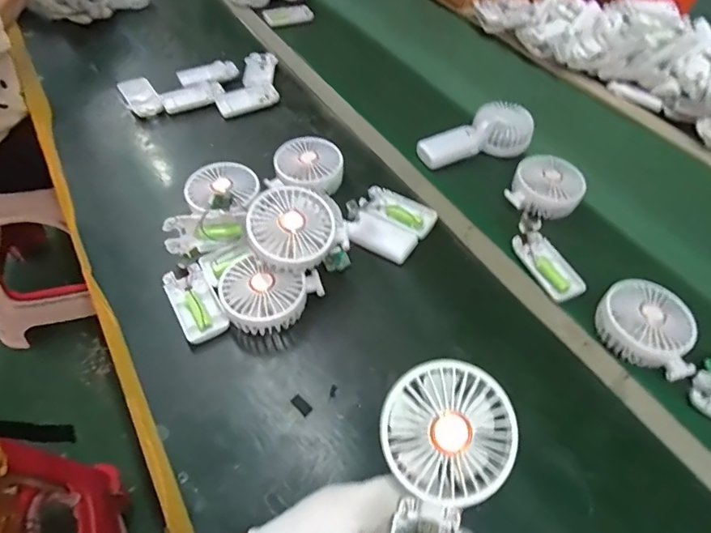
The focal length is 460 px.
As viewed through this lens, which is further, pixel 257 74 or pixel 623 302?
pixel 257 74

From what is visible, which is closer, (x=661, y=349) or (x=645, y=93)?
(x=661, y=349)

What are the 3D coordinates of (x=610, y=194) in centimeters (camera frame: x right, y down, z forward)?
(37.3, -10.6, 66.5)

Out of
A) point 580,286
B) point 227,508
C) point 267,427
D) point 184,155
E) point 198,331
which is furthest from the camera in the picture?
point 184,155

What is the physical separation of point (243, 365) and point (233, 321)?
46mm

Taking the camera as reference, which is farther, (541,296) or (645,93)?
(645,93)

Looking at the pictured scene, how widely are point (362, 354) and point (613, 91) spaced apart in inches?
27.08

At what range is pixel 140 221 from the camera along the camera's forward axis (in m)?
0.55

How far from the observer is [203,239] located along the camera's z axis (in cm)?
52.7

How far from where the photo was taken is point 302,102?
0.72 m

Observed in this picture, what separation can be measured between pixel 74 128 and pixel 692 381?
83.6cm

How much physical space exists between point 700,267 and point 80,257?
768 mm

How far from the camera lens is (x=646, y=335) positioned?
0.46 meters

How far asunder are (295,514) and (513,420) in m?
0.16

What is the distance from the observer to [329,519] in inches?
11.68

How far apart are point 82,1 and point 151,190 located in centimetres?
52.4

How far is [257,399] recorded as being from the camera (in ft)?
1.44

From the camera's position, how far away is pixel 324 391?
445 millimetres

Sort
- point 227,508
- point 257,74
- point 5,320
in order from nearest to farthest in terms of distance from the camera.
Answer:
point 227,508, point 257,74, point 5,320

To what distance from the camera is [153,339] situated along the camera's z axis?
0.47 meters

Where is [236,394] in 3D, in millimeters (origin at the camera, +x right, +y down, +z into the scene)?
(-115, 124, 442)

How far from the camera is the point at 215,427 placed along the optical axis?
0.42 m

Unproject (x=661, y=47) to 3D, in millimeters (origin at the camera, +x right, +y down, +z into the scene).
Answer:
(518, -372, 772)
